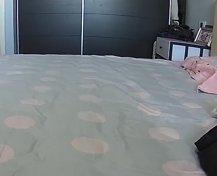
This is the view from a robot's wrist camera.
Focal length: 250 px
Give me the depth of the spot at pixel (163,37). Use centimetres. Number only.
Answer: 231.6
Who's farther from the camera here, the spot at pixel (91,148) or the spot at pixel (194,8)?
Answer: spot at pixel (194,8)
Need depth of the spot at pixel (64,31) from the camera. Use centimetres. Number only.
Answer: 249.8
What is the range offset of the spot at pixel (16,105) behind the spot at pixel (111,157) (centimetres)? Number only.
Answer: 21.5
